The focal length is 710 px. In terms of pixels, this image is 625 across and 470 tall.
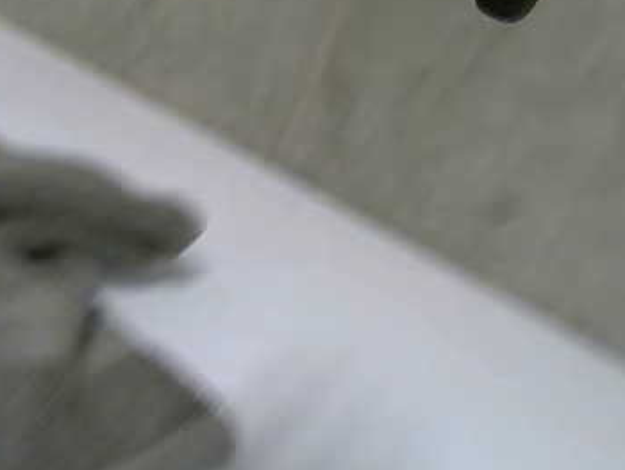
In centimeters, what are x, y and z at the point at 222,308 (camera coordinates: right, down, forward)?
(-6.2, 4.9, 48.3)

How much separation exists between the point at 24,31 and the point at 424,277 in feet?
1.839

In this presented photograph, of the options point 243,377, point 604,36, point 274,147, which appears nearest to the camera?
point 243,377

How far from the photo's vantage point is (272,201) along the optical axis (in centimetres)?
64.4

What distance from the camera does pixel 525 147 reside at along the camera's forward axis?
24.49 inches

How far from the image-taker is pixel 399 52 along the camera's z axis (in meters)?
0.642

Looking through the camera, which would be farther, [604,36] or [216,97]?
[216,97]

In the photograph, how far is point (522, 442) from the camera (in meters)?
0.497

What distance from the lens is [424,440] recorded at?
1.519ft

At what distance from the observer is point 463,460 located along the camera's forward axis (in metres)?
0.462

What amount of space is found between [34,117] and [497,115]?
0.410 metres

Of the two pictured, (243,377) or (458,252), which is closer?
(243,377)

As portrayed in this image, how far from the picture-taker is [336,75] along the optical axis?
67.1cm

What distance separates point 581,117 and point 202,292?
1.128 ft

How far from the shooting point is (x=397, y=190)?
678 mm

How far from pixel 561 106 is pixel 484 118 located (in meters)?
0.062

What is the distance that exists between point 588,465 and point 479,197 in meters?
0.238

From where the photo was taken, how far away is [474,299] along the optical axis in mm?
630

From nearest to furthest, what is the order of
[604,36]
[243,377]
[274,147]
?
[243,377], [604,36], [274,147]

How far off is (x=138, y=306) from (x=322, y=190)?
29.7 centimetres

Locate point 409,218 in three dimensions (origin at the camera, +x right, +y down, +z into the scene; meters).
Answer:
(0.090, -0.017, 0.680)

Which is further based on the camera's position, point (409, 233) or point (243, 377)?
point (409, 233)

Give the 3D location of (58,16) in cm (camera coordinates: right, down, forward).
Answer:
(-30.1, -25.8, 78.8)
